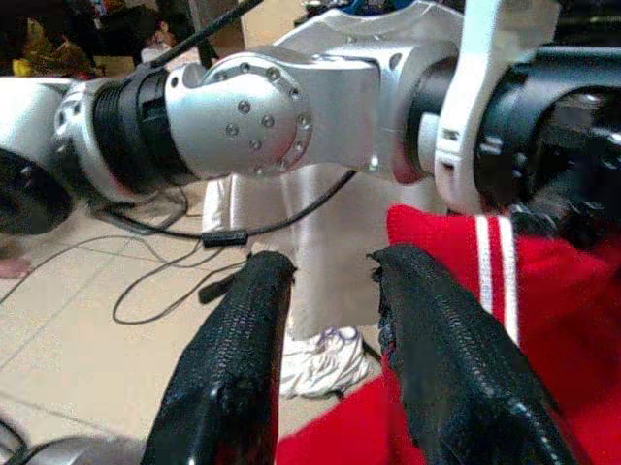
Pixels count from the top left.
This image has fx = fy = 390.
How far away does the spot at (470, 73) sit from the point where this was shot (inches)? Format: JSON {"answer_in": 5.1}
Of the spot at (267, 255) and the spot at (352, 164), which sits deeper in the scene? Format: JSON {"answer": "spot at (352, 164)"}
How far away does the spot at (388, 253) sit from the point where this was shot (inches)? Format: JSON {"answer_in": 3.7}
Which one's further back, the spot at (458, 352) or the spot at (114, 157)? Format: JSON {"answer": "spot at (114, 157)"}
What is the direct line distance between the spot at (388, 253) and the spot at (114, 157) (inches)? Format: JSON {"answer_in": 6.0}
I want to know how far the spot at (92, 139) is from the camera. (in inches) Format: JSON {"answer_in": 7.1}
